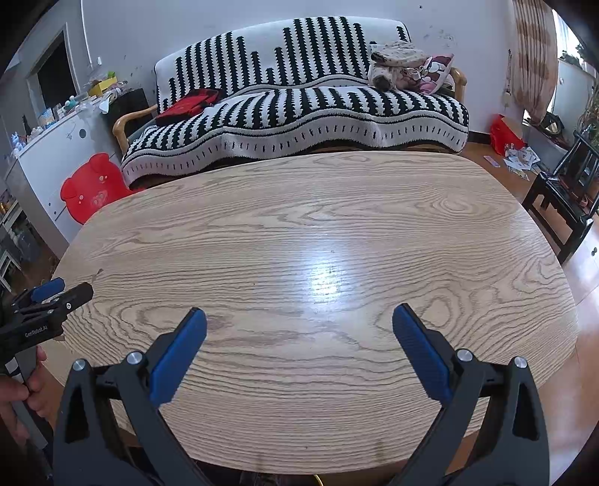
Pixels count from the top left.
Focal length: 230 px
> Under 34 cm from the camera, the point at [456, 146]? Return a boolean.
False
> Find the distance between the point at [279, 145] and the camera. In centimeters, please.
That's 81.8 cm.
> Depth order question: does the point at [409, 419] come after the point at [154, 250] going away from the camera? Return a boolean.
False
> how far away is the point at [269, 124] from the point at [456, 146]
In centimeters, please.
Somewhere around 80.6 cm.
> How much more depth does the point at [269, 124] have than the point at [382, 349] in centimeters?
56.2 cm more distance.
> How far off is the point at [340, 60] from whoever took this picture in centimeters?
Depth: 95.7 cm.
